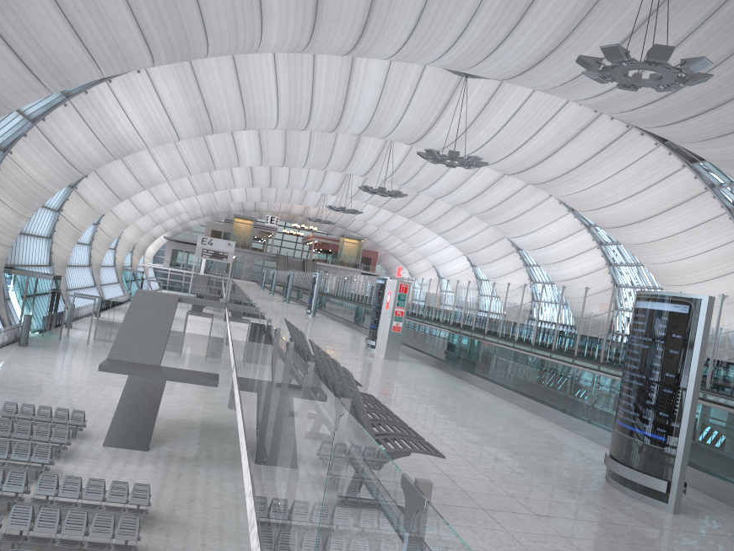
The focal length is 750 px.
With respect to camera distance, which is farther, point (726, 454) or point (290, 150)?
point (290, 150)

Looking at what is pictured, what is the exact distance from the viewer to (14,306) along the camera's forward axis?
158ft

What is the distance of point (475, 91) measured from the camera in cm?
4322

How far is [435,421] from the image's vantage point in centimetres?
915

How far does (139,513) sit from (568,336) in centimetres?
1071

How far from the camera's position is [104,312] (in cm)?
4929

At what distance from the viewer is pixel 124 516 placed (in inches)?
623

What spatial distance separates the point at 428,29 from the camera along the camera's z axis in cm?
2906

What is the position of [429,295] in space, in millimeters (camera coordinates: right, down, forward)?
(2039, 659, 24217)

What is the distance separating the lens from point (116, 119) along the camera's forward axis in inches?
1666

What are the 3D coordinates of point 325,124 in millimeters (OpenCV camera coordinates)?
(-2657, -9624, 47940)

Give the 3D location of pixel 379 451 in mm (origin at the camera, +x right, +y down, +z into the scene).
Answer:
(30, 433, 1830)

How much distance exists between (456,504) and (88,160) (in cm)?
4356

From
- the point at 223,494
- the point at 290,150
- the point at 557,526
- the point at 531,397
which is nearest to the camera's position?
the point at 557,526

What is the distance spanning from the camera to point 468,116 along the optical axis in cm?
4537

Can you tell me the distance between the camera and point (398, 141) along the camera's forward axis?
51.7 meters

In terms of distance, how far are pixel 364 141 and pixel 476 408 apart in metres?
52.3

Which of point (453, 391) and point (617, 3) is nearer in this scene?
point (453, 391)

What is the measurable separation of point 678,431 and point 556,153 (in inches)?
1688

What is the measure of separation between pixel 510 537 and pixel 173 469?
65.6 feet

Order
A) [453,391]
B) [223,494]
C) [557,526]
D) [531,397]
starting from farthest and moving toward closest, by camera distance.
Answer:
1. [223,494]
2. [453,391]
3. [531,397]
4. [557,526]

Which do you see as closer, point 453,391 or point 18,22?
point 453,391

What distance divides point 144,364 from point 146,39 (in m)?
11.8
